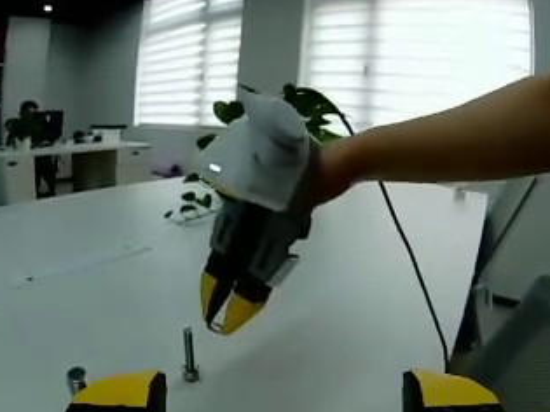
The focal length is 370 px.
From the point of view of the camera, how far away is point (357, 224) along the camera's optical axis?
40.53 inches

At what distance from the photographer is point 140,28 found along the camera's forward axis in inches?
149.99

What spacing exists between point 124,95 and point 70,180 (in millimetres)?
1547

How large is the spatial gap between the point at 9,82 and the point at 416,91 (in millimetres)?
4675

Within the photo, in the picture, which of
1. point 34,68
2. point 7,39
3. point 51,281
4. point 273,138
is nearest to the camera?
point 273,138

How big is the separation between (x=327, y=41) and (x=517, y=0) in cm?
140.3

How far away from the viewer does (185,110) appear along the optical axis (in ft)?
11.718

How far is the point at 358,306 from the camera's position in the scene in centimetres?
53.5

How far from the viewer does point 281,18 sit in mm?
2662

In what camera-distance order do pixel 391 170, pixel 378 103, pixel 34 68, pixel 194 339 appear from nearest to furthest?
pixel 391 170 < pixel 194 339 < pixel 378 103 < pixel 34 68

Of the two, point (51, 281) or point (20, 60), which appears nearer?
point (51, 281)

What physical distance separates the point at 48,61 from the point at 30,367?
5.282 meters

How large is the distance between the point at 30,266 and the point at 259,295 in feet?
1.641

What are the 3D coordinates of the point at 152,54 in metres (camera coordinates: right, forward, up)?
(-1.387, 3.808, 1.735)

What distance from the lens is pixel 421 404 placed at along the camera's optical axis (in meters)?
0.085

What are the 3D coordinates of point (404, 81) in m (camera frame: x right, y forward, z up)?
(0.849, 2.227, 0.824)

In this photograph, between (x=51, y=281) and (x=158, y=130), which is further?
(x=158, y=130)

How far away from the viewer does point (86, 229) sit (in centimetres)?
79.4

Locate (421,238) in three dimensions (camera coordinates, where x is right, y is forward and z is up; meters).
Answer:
(0.380, 0.900, -0.082)

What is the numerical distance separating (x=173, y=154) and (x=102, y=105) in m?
1.658

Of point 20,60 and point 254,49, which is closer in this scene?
point 254,49

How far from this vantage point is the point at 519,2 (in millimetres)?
1663

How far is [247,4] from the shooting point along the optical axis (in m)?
2.840
